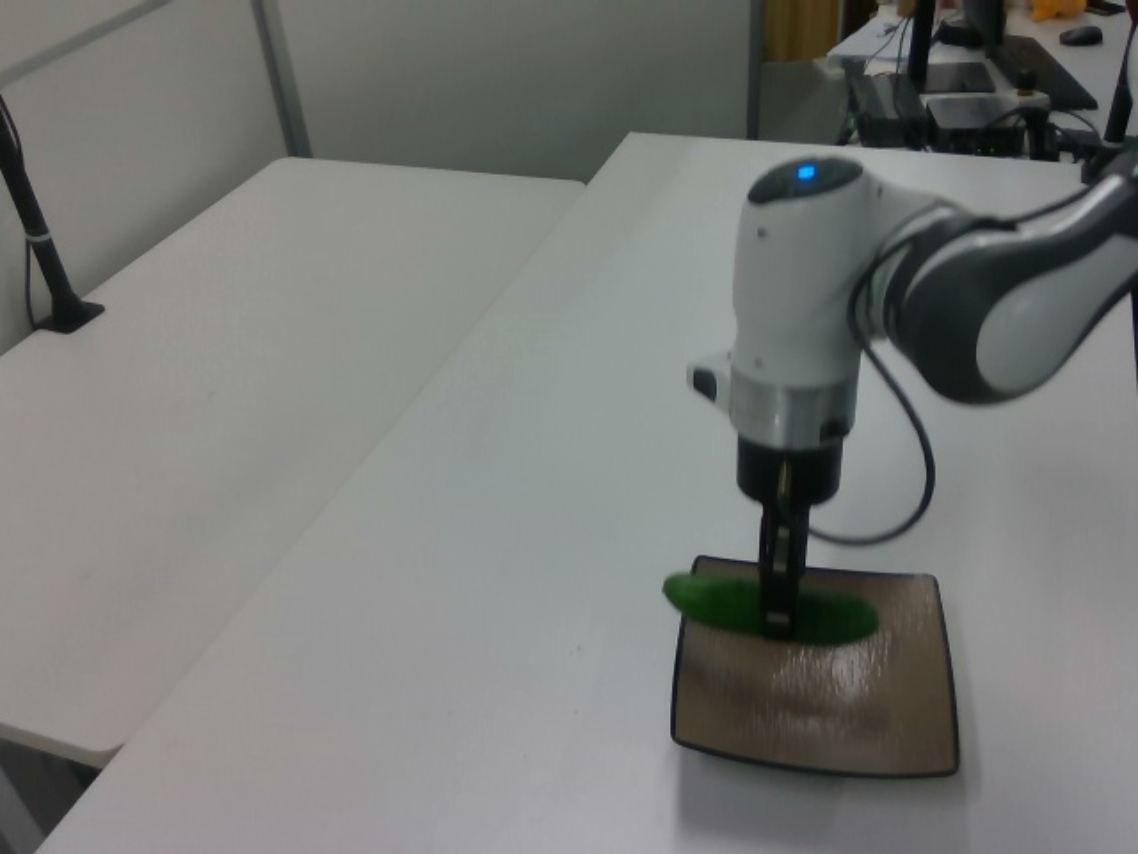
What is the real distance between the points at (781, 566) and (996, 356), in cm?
21.6
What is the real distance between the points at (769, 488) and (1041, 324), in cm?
21.8
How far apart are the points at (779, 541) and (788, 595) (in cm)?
3.9
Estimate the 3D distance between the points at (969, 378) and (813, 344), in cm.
10.2
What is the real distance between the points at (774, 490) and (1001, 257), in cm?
22.4
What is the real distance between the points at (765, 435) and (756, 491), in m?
0.053
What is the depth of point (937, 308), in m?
0.633
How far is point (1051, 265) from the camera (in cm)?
62.1
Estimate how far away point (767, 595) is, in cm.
78.2
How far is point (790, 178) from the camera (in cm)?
68.3
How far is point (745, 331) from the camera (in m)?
0.722
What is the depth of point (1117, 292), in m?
0.642
